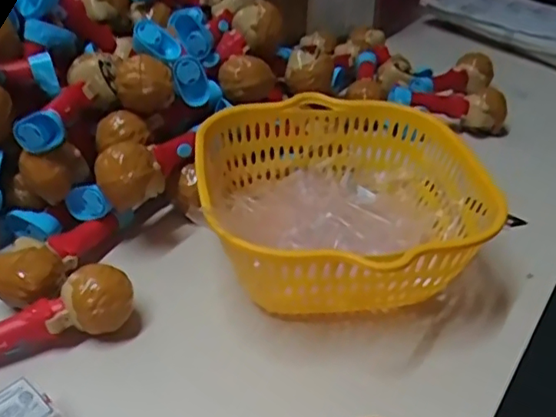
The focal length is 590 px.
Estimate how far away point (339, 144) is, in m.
0.386
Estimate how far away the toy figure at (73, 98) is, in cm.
44.8
